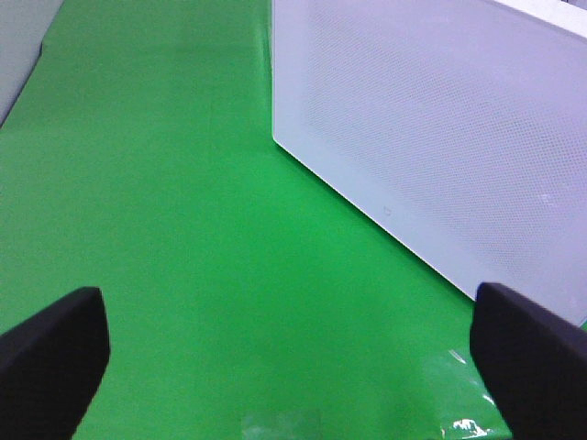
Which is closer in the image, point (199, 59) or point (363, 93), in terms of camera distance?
point (363, 93)

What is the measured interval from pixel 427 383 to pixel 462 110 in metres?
0.216

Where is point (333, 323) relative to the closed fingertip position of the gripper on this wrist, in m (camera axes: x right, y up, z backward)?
(0.037, -0.077, -0.279)

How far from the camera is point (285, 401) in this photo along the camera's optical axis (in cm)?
35.4

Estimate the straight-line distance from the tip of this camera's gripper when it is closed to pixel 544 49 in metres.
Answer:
0.218

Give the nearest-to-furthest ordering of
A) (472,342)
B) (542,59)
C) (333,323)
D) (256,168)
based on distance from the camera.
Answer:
(472,342), (542,59), (333,323), (256,168)

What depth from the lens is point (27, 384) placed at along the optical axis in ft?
0.283

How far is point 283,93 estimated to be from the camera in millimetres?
475

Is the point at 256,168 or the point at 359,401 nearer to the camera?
the point at 359,401

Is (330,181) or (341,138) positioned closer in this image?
(341,138)

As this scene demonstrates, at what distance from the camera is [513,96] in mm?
274

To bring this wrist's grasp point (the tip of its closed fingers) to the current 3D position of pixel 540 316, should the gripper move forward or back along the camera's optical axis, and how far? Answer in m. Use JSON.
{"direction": "back", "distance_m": 0.023}

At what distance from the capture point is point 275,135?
53.1cm

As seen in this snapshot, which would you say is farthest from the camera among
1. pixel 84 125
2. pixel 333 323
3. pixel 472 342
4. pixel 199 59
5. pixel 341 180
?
pixel 199 59

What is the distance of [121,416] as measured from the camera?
1.130ft

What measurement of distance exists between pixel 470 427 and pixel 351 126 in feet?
0.854

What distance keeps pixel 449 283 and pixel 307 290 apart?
0.443ft

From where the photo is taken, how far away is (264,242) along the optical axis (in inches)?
18.00

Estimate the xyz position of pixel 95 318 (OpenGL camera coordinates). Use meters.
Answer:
(-0.049, -0.029, -0.113)

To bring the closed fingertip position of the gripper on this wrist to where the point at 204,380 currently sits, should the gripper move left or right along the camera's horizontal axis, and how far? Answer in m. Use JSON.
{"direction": "left", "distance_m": 0.070}

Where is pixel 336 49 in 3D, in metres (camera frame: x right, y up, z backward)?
(0.037, 0.126, -0.379)

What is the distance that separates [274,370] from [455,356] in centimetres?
15.2

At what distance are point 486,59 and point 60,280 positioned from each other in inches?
15.57

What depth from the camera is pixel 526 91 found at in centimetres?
26.6

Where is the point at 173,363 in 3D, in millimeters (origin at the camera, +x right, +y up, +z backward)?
(-97, -134, -372)

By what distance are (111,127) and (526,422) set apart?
0.564 metres

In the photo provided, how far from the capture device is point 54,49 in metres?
0.691
